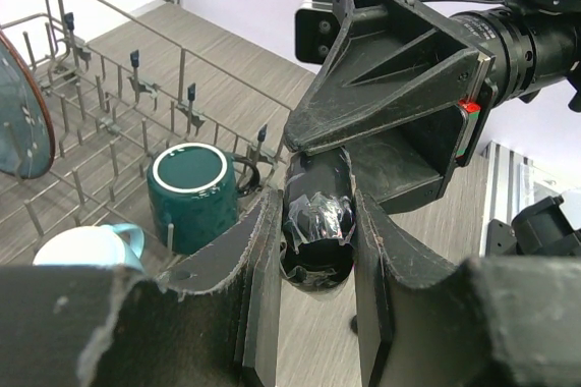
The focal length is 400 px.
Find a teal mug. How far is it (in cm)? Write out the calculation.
Location: (193, 188)
Edges: (153, 220), (243, 157)
Apparent size = sqrt((243 - 153)**2 + (220 - 157)**2) = 110 px
Physical size ~ 10.7 cm
Distance = focal length * physical size / apparent size = 400 * 10.7 / 110 = 38.9 cm
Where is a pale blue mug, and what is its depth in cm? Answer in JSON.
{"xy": [82, 245], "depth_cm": 28.2}
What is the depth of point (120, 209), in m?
0.455
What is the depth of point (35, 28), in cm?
55.3
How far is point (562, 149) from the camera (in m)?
0.734
